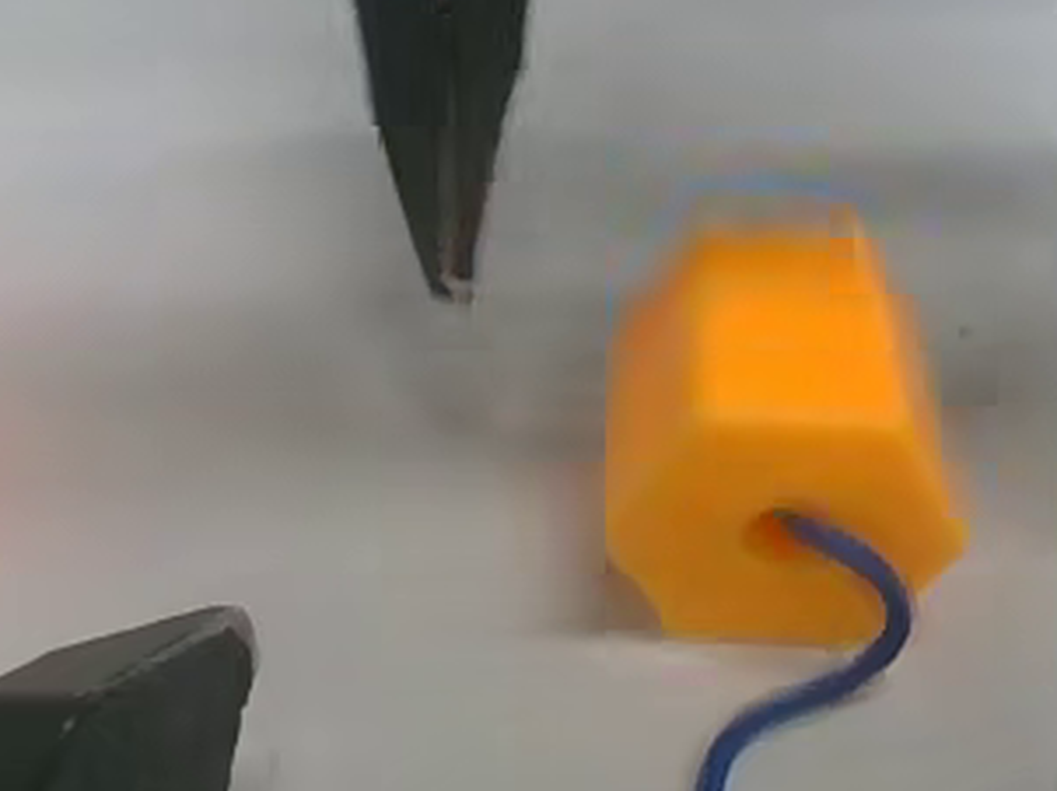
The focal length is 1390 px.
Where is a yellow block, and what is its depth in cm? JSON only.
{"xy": [771, 386], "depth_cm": 11.4}
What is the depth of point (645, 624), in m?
0.132
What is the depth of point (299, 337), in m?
0.161
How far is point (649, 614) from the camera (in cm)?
13.3
